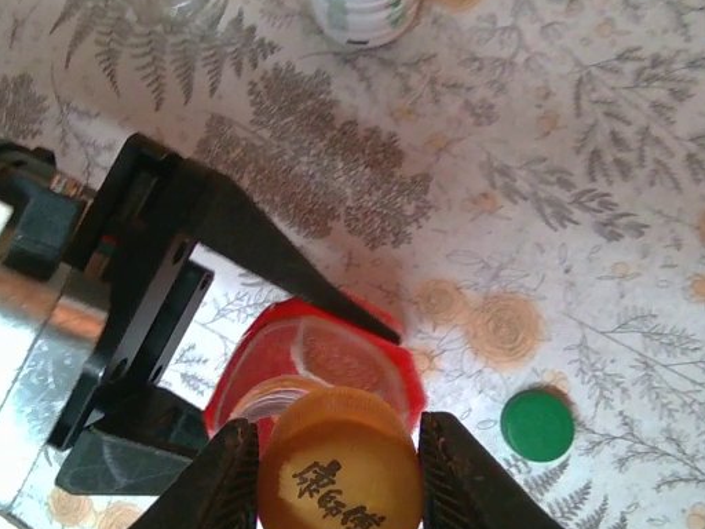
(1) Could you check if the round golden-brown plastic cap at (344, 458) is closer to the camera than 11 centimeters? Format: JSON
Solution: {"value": true}
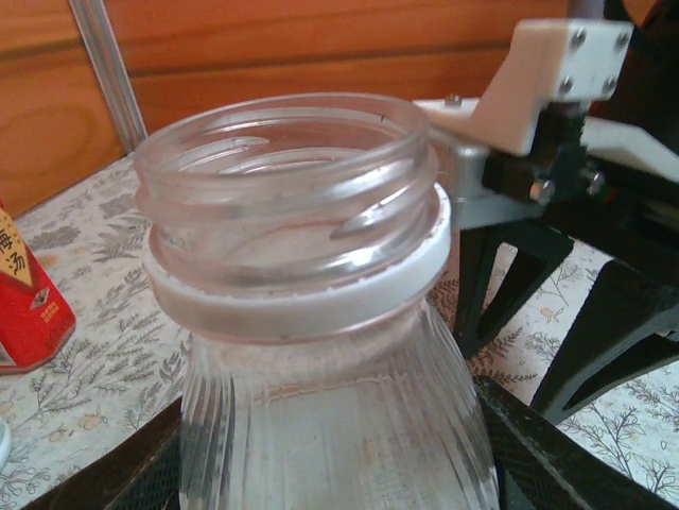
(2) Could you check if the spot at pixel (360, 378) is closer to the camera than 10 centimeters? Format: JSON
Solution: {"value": true}
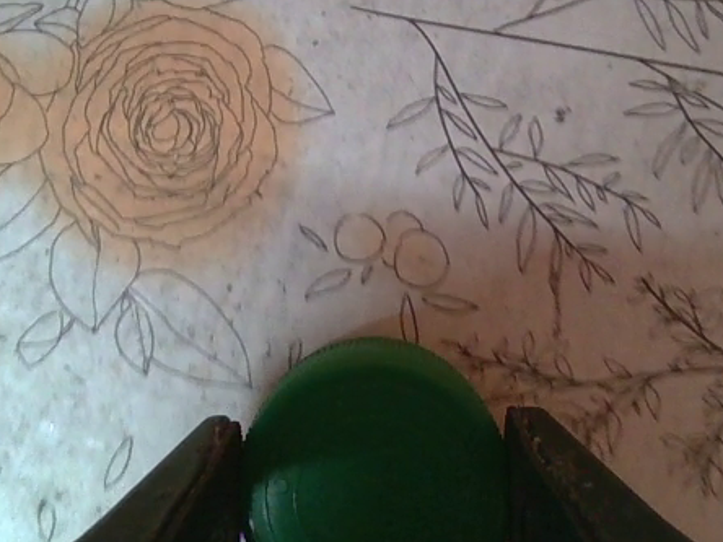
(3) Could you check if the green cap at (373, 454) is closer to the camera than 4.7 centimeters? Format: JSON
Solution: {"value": false}
